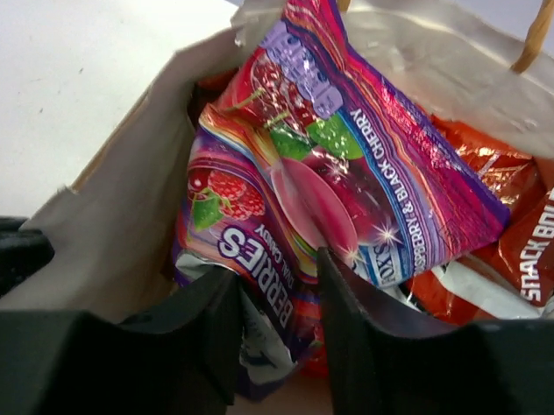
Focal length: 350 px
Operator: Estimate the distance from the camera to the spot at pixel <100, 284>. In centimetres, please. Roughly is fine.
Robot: 14 centimeters
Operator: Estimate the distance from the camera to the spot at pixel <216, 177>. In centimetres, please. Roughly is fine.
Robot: 12 centimeters
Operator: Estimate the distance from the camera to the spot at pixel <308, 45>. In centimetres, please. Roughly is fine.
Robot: 12 centimeters
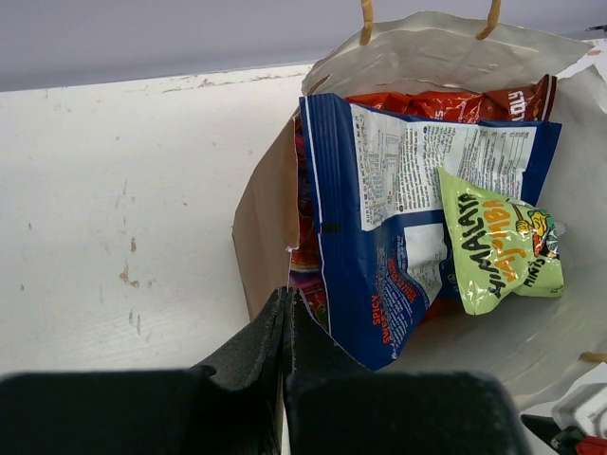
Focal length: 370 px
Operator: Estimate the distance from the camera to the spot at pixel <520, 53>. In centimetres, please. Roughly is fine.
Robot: 21 centimeters
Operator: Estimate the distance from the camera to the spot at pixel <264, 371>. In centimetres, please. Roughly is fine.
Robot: 7 centimeters
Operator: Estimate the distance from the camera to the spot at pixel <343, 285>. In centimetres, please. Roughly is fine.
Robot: 17 centimeters
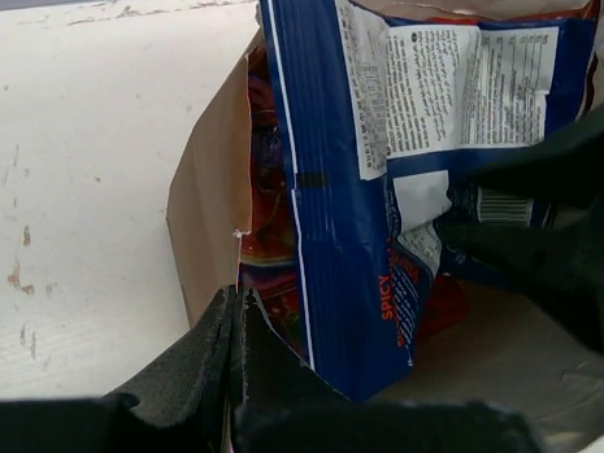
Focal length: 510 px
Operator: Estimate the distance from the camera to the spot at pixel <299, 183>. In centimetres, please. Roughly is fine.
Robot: 16 centimeters
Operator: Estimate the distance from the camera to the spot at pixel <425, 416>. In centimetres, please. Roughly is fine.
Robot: 3 centimeters
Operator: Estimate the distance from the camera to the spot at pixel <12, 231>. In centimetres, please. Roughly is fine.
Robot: 37 centimeters
